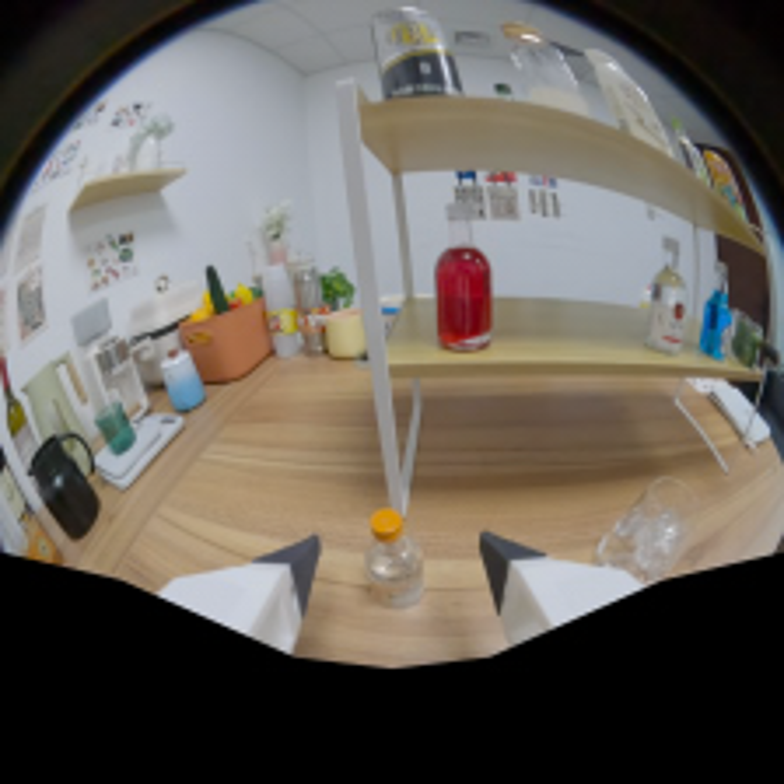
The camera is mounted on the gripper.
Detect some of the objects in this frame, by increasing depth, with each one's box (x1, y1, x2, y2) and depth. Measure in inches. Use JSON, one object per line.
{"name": "clear bottle with orange cap", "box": [364, 508, 424, 609], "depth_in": 6.5}
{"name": "red liquid bottle", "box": [434, 203, 494, 350], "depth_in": 7.2}
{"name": "blue and white canister", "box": [161, 350, 206, 413], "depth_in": 19.2}
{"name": "orange basket", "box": [178, 298, 273, 382], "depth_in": 22.1}

